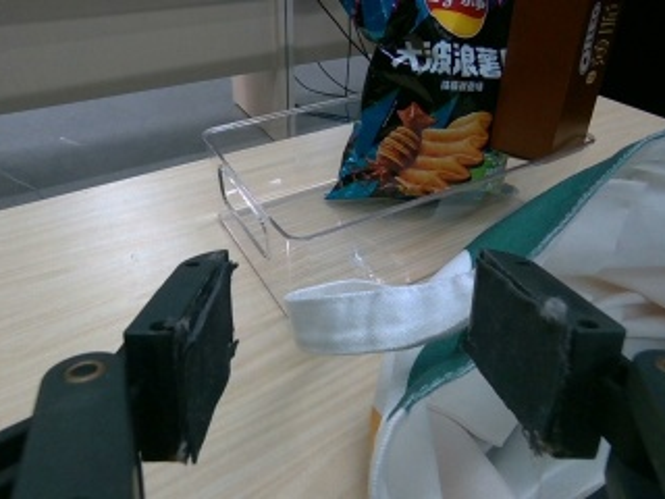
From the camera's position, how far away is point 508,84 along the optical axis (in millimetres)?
321

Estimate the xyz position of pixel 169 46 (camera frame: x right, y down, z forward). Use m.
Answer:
(-0.518, -0.642, 1.406)

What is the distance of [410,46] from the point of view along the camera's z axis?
0.306 meters

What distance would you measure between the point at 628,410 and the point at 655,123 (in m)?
0.629

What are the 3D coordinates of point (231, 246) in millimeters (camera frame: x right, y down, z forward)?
(-80, -2, 355)

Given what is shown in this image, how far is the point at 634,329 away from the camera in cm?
28.7

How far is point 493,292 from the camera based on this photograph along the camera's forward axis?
0.095 meters

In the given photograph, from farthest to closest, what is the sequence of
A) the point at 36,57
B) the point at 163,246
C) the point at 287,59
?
the point at 287,59 > the point at 36,57 > the point at 163,246

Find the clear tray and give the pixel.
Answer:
[294, 213]

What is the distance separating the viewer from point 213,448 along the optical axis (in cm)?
22.9

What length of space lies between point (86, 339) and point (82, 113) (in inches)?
85.74

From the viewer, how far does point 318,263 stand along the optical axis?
34.3cm

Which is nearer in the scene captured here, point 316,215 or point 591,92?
point 591,92

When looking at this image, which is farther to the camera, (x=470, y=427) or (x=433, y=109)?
(x=433, y=109)

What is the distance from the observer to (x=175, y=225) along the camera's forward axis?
1.222ft

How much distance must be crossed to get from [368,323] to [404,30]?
0.221 metres

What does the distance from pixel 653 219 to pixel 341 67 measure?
2064mm

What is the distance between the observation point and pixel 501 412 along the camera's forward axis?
22.3 centimetres
